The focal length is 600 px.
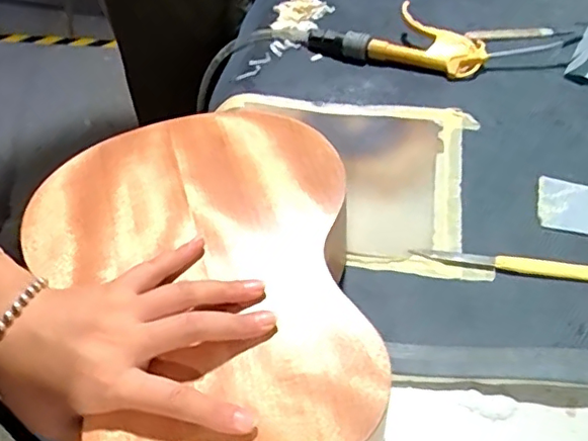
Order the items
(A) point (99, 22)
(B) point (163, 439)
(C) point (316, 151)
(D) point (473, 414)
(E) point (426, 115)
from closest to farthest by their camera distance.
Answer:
(B) point (163, 439) → (D) point (473, 414) → (C) point (316, 151) → (E) point (426, 115) → (A) point (99, 22)

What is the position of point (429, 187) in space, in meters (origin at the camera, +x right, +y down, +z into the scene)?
(0.123, -0.030, 0.546)

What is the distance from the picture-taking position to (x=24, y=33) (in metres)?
2.46

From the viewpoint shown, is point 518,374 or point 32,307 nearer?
point 32,307

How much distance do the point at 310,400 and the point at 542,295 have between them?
0.717 feet

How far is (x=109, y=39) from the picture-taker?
235.1 cm

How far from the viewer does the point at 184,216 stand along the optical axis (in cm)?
42.0

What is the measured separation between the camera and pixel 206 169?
17.99 inches

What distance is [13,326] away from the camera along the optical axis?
0.33 meters

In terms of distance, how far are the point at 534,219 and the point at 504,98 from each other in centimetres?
16.3

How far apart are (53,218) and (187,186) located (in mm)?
99

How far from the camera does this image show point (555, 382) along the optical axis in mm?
401

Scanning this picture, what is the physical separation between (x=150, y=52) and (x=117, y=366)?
2.203 ft

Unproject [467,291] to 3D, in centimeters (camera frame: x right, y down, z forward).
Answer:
(13.5, 5.6, 46.8)

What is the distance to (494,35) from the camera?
2.471ft

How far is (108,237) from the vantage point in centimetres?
41.5

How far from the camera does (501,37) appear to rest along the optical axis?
73.0cm

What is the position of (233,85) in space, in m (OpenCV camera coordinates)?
(-0.071, -0.157, 0.700)

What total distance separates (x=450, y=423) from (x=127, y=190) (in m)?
0.28

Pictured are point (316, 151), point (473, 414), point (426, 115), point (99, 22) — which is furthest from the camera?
point (99, 22)

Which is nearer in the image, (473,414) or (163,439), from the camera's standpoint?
(163,439)

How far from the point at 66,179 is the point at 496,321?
340 millimetres

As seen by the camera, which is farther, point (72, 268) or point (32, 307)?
point (72, 268)
